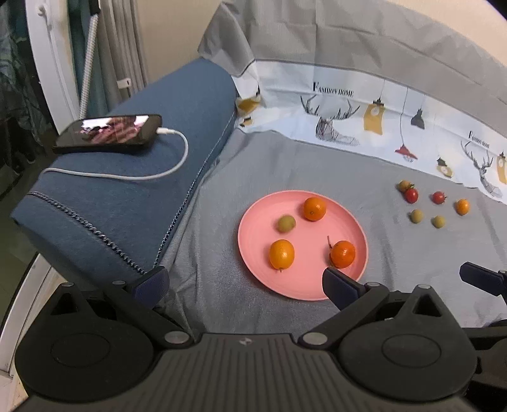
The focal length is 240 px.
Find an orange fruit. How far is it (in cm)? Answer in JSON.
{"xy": [314, 208], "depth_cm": 36.4}
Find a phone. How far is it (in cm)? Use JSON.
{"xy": [131, 133], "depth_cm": 25.5}
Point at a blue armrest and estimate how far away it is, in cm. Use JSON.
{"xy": [101, 230], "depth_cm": 19.9}
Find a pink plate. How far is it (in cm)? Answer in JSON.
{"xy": [300, 280], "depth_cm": 30.7}
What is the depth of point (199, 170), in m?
0.40
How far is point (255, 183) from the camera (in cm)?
43.6
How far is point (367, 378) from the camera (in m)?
0.04
